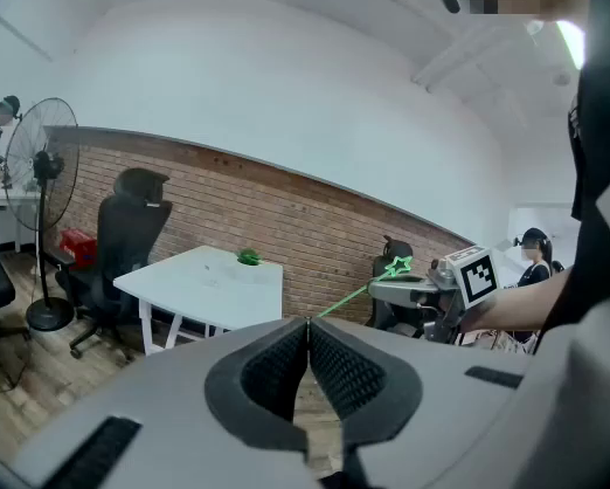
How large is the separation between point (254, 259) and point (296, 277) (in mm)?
627

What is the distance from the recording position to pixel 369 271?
150.7 centimetres

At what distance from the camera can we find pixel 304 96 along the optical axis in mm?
1030

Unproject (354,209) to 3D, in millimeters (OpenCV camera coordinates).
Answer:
(406, -278, 1387)

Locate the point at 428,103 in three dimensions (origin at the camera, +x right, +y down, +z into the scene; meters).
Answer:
(1.240, -1.370, 1.218)

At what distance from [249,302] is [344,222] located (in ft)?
3.223

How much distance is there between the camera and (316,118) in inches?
42.38

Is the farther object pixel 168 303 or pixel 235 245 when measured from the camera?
pixel 235 245

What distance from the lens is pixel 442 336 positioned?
23.3 centimetres

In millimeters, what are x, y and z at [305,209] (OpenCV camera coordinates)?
(5, -261, 1313)

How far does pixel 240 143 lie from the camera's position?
3.339 ft

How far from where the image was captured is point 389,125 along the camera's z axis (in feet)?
3.884

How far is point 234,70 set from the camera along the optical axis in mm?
897

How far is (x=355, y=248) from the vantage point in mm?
1443

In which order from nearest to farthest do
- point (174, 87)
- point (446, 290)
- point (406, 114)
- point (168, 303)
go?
point (446, 290) → point (168, 303) → point (174, 87) → point (406, 114)

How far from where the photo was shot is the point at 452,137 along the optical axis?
1327 millimetres

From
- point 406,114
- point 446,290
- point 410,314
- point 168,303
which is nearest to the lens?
point 446,290

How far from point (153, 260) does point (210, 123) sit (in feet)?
3.690

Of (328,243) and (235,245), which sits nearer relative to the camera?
(235,245)

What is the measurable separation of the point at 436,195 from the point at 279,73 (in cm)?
169.4

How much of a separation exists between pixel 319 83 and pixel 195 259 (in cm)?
150.5

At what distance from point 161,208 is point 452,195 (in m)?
2.415

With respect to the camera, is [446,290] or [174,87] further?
[174,87]
